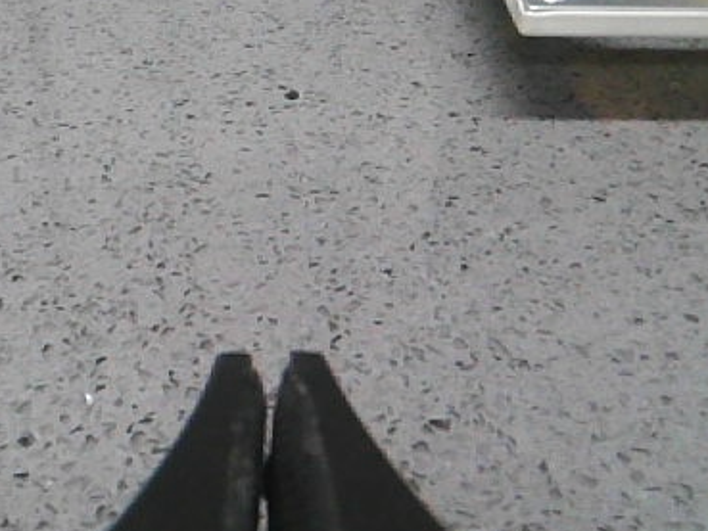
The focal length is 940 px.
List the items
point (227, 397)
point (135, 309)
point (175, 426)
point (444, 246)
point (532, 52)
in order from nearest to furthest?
1. point (227, 397)
2. point (175, 426)
3. point (135, 309)
4. point (444, 246)
5. point (532, 52)

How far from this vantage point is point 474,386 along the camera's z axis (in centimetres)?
18.5

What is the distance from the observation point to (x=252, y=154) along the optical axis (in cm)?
23.8

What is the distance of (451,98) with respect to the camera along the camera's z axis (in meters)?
0.264

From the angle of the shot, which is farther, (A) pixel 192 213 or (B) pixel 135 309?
(A) pixel 192 213

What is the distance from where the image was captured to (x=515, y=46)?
288mm

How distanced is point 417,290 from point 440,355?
0.019m

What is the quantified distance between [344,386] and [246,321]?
0.025 meters

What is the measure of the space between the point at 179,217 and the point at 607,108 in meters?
0.123

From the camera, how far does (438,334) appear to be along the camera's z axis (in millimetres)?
194

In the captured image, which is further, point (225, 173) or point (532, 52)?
point (532, 52)

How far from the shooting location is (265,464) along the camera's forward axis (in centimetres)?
9.6

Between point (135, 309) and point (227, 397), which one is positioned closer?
point (227, 397)

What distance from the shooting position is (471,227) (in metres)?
0.220

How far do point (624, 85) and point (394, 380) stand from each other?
135mm

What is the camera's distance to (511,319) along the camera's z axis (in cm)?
19.9

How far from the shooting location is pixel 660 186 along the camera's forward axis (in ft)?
0.778

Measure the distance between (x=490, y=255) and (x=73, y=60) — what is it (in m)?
0.139

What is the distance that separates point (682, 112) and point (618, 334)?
0.094 metres

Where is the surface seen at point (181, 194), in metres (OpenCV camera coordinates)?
(-0.041, -0.017, 0.224)

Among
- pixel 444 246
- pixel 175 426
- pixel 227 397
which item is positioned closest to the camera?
pixel 227 397

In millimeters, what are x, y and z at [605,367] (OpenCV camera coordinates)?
(48, 19, 191)

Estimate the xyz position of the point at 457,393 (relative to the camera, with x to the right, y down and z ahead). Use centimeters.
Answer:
(1.9, 2.4, 18.3)
